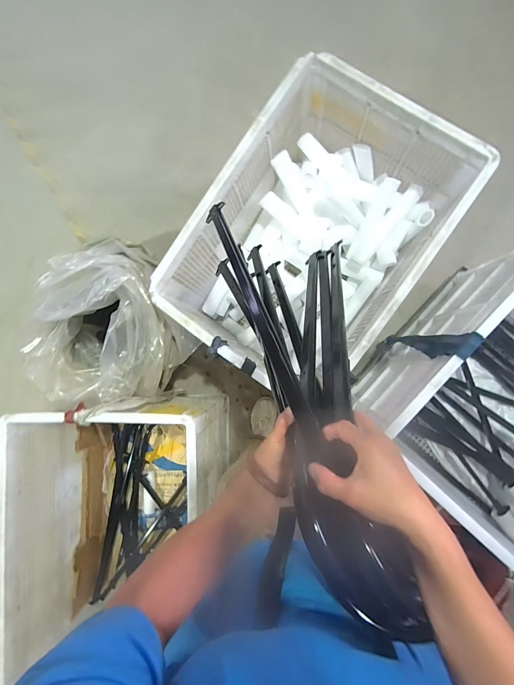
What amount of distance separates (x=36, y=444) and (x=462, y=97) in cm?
211.1

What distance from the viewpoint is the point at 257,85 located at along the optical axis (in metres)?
1.570

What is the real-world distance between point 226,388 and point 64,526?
75.7cm

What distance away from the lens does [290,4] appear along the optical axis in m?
1.440

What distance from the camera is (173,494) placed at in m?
1.328

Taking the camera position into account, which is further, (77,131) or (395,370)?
(77,131)

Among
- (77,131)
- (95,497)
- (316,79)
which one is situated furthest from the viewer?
(77,131)

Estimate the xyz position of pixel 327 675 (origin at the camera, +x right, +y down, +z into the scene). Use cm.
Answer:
(5.4, 25.6, 24.2)

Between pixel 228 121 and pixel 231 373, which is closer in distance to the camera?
pixel 231 373

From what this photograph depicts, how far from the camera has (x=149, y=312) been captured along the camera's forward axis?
0.882 m

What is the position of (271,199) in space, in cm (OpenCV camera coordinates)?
(5.2, -50.5, 110.6)

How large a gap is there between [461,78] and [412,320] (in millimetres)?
1043

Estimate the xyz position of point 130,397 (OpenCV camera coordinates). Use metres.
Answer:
(-0.391, 0.172, 0.975)

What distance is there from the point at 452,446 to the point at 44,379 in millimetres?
1421

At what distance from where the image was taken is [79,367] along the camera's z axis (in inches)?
43.26

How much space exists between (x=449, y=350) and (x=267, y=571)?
1.892ft

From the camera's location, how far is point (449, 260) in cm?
121.4

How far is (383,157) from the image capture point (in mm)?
1014

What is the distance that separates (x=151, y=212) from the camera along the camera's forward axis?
1437 mm

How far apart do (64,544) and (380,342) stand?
140.4 cm

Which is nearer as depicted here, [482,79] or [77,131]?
[482,79]

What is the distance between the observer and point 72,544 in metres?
1.151

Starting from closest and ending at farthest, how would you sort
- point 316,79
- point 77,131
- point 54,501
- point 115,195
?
point 316,79 < point 54,501 < point 115,195 < point 77,131
